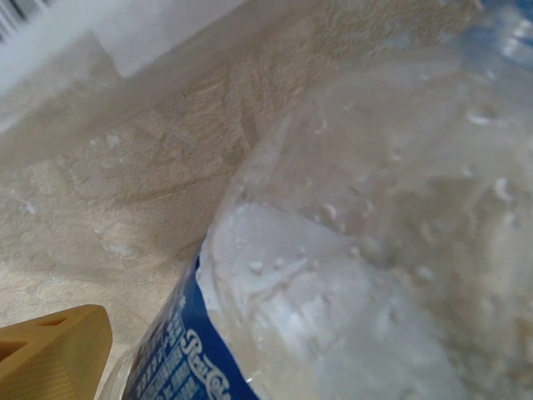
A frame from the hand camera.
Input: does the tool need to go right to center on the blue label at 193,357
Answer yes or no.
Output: No
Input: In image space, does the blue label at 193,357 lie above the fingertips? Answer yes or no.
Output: No
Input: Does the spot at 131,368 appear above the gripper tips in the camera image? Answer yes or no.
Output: No
